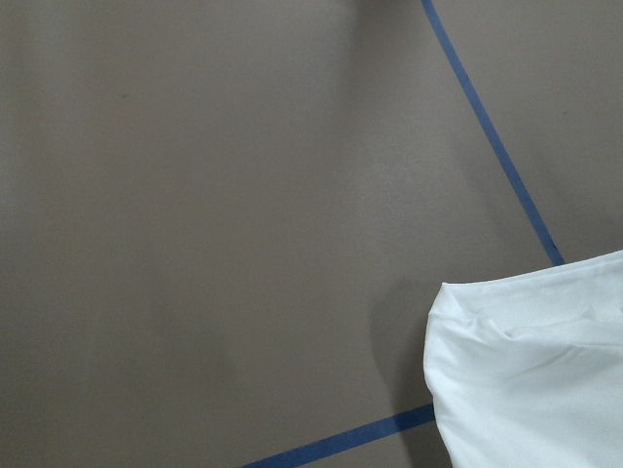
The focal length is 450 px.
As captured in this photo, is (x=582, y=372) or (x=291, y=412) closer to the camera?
(x=291, y=412)

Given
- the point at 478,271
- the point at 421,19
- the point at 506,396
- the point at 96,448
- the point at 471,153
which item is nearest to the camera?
the point at 96,448

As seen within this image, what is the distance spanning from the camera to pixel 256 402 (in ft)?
0.920

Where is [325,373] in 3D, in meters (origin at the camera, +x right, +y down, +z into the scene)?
(0.009, 0.088, 0.290)

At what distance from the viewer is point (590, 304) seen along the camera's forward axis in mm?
320

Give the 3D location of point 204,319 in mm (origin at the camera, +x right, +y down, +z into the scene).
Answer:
(-70, 54, 297)

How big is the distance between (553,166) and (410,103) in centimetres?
12.5

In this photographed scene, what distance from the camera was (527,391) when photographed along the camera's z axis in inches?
11.58

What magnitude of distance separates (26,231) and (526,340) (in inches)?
13.71

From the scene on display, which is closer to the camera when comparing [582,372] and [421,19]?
[582,372]

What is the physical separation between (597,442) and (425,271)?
150 millimetres

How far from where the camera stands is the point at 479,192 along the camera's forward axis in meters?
0.349

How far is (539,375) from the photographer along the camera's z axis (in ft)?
0.979

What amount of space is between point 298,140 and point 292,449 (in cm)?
21.8

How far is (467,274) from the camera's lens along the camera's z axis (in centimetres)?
32.3

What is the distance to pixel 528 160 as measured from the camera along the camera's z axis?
0.364 meters

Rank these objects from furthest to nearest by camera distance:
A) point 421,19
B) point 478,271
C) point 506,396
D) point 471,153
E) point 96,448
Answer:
point 421,19
point 471,153
point 478,271
point 506,396
point 96,448

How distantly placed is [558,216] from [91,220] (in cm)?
34.4

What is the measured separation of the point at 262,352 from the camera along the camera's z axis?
29.2cm

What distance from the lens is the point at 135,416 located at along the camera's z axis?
10.72 inches

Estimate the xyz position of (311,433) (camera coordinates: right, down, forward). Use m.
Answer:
(0.000, 0.120, 0.276)

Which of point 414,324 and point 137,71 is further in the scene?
point 137,71

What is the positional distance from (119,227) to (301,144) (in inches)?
5.76
